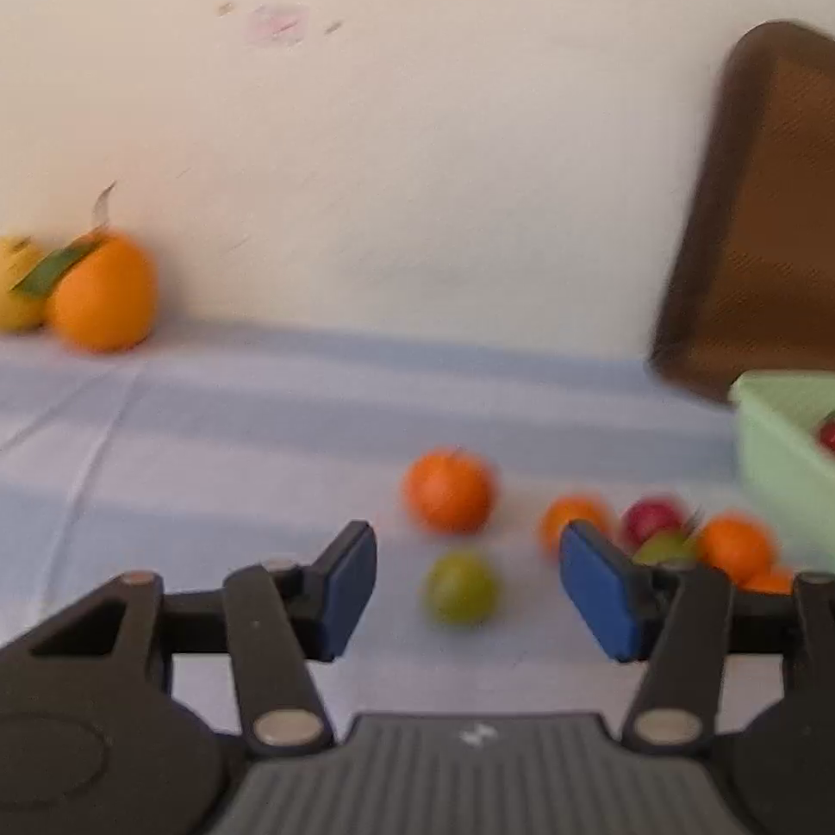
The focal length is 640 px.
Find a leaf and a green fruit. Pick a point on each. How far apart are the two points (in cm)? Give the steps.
Leaf: at (59, 267), depth ~ 33.8 cm
Green fruit: at (459, 587), depth ~ 22.1 cm
Gap in the image plane ~ 29.7 cm
Depth gap = 33.8 - 22.1 = 11.7 cm
Straight-line distance = sqrt(gap in the image plane**2 + depth gap**2) = sqrt(29.7**2 + 11.7**2) = 31.9 cm
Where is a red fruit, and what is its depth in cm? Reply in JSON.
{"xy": [651, 520], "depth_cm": 27.5}
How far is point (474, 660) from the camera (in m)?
0.216
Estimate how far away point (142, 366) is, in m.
0.363
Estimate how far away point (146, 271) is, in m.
0.379
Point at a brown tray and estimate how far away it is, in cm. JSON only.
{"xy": [831, 216], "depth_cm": 47.7}
